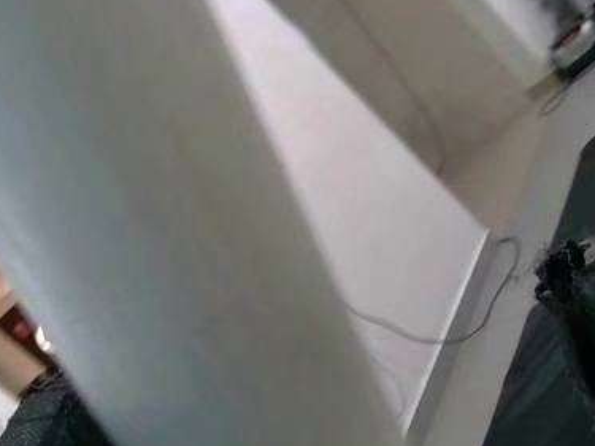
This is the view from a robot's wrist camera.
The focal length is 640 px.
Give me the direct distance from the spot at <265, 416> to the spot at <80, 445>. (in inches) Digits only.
0.9

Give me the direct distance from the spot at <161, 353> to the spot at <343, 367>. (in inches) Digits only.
0.7

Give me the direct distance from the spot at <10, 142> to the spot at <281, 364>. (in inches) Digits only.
1.2

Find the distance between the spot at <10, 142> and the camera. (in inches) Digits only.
1.9

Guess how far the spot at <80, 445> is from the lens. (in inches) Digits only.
2.8

